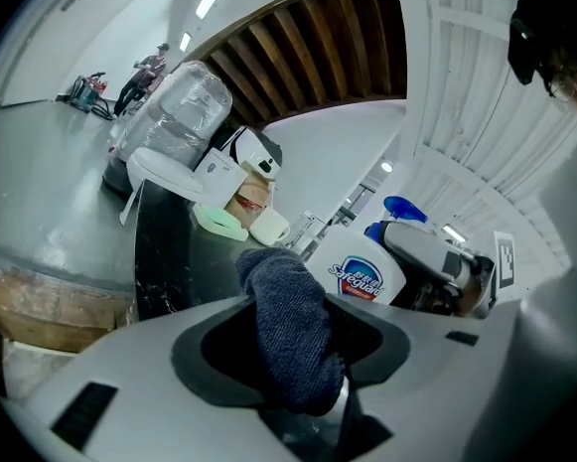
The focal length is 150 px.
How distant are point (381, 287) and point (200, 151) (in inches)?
52.87

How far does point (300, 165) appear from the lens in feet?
5.012

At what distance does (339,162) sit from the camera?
1353 millimetres

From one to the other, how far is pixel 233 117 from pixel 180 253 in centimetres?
253.5

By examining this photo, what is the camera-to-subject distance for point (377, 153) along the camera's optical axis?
1212mm

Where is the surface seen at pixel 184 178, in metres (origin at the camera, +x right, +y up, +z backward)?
(-0.571, 0.282, -0.697)

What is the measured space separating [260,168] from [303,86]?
1.194 meters

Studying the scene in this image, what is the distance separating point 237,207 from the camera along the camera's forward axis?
1009mm

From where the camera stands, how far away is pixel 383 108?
4.079 ft

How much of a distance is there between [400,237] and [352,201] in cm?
587.3

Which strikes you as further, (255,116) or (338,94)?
(255,116)

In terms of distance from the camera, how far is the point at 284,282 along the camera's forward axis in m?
0.091

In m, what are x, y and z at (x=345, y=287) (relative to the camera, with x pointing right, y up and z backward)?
(0.046, -0.047, -0.115)

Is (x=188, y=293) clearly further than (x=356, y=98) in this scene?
No

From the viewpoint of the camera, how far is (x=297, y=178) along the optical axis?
150.7 cm

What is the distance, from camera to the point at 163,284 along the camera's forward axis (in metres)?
0.109

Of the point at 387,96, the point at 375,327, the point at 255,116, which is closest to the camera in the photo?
the point at 375,327
